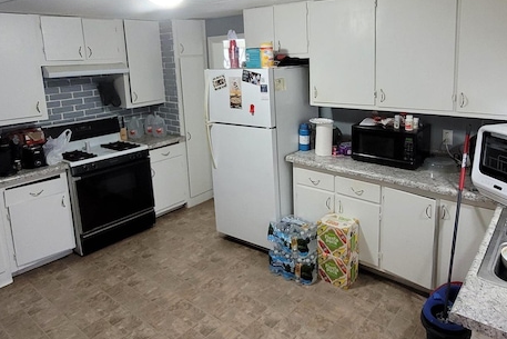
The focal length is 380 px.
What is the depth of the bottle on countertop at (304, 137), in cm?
335.4
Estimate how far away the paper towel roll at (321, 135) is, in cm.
318.4
